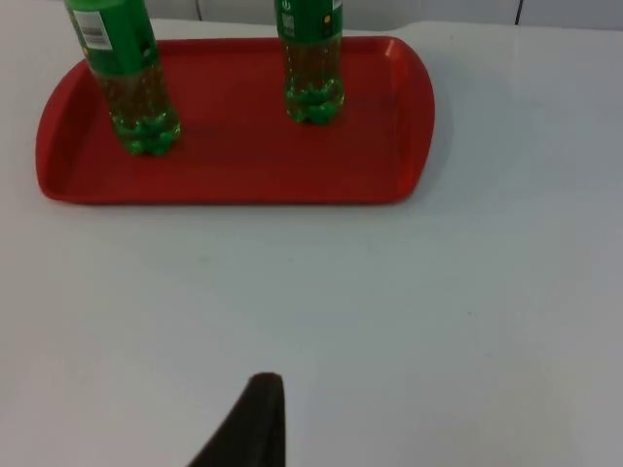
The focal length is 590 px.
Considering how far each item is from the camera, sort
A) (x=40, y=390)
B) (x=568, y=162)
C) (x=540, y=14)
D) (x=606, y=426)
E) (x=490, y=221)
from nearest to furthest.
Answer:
(x=606, y=426) → (x=40, y=390) → (x=490, y=221) → (x=568, y=162) → (x=540, y=14)

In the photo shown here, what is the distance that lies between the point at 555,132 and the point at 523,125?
0.099 feet

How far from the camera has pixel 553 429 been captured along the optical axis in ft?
1.28

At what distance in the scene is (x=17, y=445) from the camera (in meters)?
0.41

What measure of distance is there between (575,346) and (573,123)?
255 millimetres

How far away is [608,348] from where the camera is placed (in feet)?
1.39

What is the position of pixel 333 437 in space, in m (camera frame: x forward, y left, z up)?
(0.395, -0.015, -0.124)

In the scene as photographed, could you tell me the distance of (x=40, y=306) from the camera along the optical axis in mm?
480

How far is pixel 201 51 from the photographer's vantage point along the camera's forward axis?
689 millimetres

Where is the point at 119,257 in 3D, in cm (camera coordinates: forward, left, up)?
(50.8, 16.3, -0.6)

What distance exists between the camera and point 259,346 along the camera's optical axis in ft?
1.45

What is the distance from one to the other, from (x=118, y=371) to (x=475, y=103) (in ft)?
1.40

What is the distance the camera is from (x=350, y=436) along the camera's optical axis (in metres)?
0.40

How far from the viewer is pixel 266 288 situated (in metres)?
0.48

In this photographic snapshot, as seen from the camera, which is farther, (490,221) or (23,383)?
(490,221)

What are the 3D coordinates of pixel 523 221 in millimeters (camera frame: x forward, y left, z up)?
(505, -180, 25)

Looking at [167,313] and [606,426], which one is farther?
[167,313]

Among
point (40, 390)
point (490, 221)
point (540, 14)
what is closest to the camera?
point (40, 390)

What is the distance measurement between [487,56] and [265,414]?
647 mm

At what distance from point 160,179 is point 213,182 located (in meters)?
0.05

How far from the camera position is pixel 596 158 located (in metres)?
0.55

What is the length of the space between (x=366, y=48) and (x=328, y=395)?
0.42 m

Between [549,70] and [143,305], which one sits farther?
[549,70]
